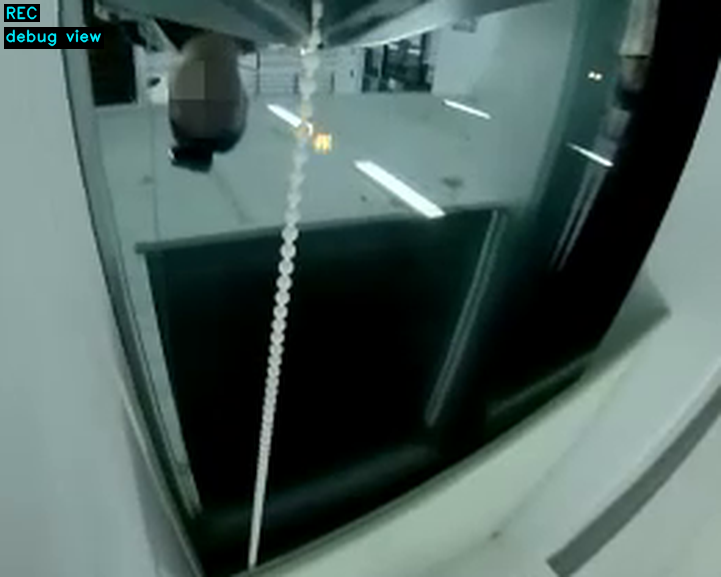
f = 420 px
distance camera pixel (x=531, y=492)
975mm.
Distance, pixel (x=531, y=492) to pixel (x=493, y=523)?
119mm.
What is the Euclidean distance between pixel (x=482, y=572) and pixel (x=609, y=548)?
520mm.
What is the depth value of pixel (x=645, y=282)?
655mm.
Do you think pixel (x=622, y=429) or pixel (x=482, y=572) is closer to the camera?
Pixel (x=622, y=429).
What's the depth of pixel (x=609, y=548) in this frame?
1216mm.
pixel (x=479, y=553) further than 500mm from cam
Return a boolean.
True
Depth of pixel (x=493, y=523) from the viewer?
958mm.
